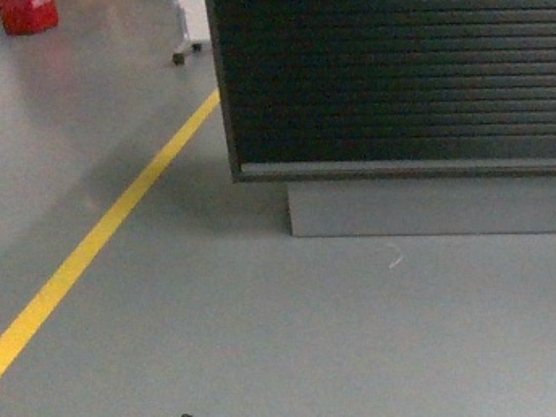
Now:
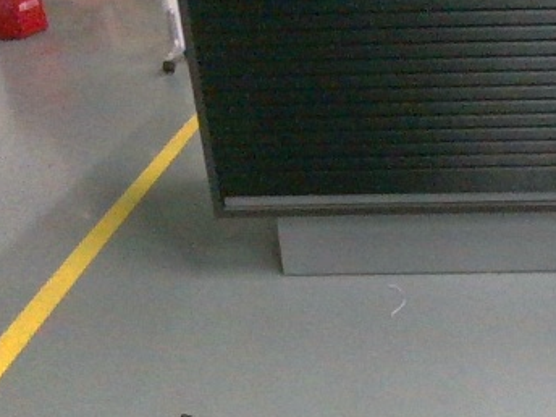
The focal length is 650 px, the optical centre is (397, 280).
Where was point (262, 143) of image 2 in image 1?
[279, 116]
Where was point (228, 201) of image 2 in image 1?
[244, 167]
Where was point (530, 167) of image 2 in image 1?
[522, 137]
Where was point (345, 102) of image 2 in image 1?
[354, 79]
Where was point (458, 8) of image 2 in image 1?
out of view
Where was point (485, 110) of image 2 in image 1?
[480, 85]
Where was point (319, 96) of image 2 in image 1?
[330, 73]
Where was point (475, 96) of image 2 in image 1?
[472, 72]
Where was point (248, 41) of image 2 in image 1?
[267, 23]
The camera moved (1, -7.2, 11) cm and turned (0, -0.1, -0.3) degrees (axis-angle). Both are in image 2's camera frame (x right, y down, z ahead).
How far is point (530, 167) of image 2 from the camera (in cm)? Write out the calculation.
In image 1: (522, 137)
Lens distortion: small
With the camera's turn undone = (522, 137) rotated by (0, 0.1, 0.3) degrees = (524, 138)
Shift in y = 138 - 167 = -29 px
Pixels from centre = 138 - 280 = -142 px
Depth = (focal length · move down - pixels from centre · move ahead) / shift = (650 · (-7.2) - (-142) · 11) / (-29) = (-4680 - (-1562)) / (-29) = -3118 / (-29) = 107.5 cm
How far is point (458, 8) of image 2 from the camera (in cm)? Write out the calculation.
In image 1: out of view, so can't triangulate
Estimated depth ≈ 94.4 cm
